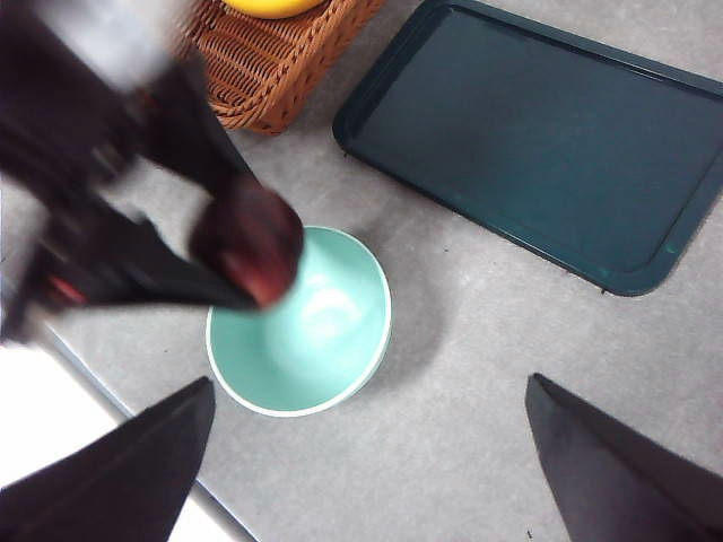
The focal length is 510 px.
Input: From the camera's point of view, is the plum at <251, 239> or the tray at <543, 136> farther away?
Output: tray
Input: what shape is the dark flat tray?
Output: It's a rectangle with rounded corners.
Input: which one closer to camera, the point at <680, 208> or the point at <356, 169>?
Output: point at <680, 208>
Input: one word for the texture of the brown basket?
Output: Woven
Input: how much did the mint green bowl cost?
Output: Can't tell the bowl's price from a photo.
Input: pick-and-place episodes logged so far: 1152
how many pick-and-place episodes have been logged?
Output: 1152 episodes
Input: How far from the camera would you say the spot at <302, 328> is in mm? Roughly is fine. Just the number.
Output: 369
